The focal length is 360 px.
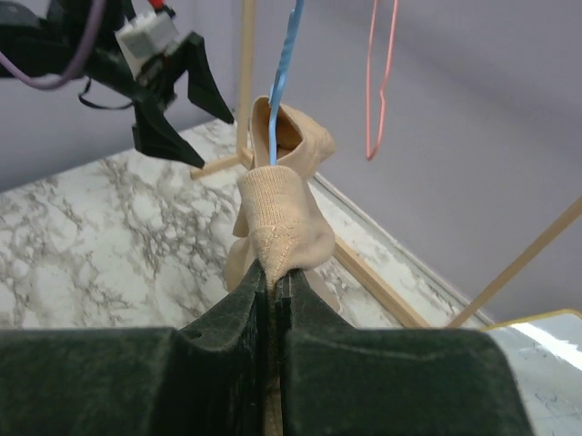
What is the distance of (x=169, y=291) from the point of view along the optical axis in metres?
0.64

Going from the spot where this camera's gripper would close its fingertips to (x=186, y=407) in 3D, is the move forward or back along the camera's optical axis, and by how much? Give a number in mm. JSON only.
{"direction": "back", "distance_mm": 113}

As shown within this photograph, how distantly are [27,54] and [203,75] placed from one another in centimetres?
18.9

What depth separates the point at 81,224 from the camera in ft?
2.32

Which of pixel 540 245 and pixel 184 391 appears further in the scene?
pixel 540 245

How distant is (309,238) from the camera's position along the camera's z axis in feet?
0.45

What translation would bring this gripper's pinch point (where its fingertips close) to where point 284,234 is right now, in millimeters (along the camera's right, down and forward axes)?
(4, -13, -20)

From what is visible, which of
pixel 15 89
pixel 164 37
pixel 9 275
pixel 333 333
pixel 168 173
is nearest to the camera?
pixel 333 333

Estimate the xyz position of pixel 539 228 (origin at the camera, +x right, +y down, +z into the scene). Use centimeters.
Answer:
(38.4, 1.4, 55.1)

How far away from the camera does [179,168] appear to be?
85.0 centimetres

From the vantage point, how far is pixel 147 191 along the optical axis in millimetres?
789

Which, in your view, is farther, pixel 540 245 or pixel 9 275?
pixel 9 275

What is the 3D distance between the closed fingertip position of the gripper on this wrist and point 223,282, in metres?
0.54

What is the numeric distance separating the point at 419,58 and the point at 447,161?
178 mm

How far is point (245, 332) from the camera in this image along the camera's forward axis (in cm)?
7.5

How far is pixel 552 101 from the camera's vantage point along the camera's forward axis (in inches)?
18.44

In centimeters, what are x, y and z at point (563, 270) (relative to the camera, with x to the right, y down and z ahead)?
(42.1, 7.9, 55.0)

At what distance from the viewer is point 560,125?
1.551 feet

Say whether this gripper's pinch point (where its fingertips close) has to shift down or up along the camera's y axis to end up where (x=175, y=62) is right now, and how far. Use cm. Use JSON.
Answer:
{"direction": "up", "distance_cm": 21.1}

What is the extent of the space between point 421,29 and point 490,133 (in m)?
0.20

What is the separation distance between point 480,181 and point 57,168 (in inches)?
34.75

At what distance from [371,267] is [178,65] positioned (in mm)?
505

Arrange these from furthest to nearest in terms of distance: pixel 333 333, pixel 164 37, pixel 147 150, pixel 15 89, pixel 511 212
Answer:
pixel 15 89
pixel 511 212
pixel 147 150
pixel 164 37
pixel 333 333

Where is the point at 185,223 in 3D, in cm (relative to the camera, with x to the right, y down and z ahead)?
(-22.3, 0.9, 74.2)

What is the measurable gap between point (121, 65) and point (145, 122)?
0.07m

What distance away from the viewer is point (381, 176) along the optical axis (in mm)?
755

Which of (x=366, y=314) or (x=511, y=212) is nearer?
(x=511, y=212)
